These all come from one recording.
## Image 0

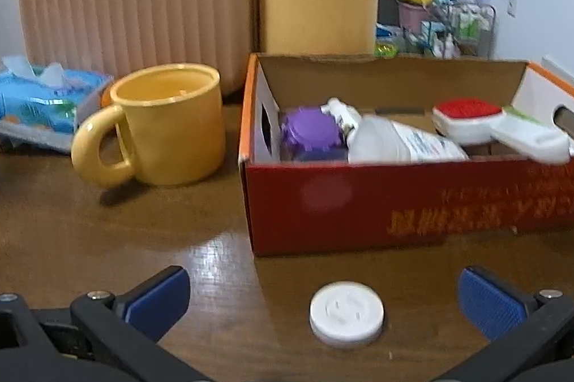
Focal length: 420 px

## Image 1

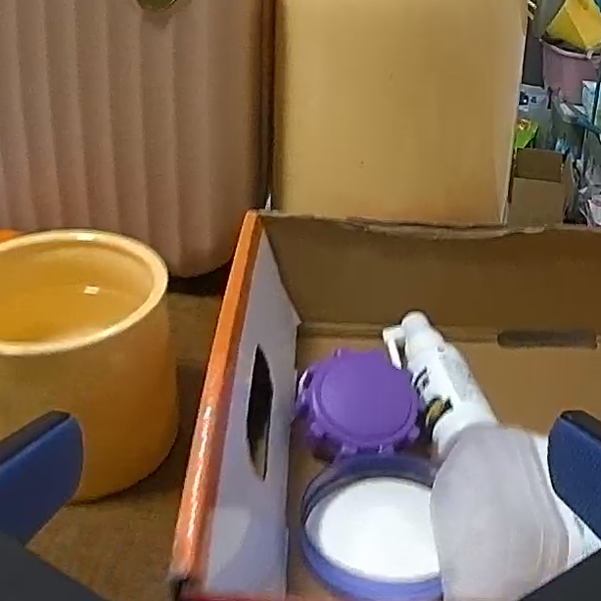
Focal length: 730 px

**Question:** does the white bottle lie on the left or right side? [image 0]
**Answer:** right

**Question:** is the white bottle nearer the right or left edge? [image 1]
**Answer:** right

